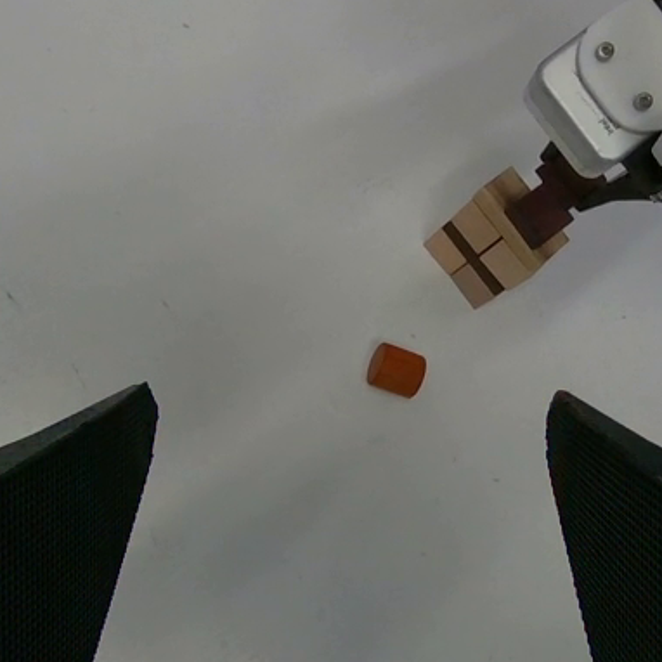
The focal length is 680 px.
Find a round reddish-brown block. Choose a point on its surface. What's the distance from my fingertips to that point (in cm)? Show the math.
Where the fingertips would meet: pixel (346, 402), depth ≈ 14.9 cm
Round reddish-brown block: pixel (397, 369), depth ≈ 43.1 cm
Forward = object depth − fingertip depth = 43.1 − 14.9 = 28.2 cm
Right of the fingertips ≈ 2.1 cm
Down from the fingertips ≈ 1.3 cm
Distance = √(forward² + right² + down²) = √(28.2² + 2.1² + 1.3²) = 28.3 cm
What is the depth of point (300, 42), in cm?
50.5
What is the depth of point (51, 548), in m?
0.104
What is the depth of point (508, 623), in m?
0.437
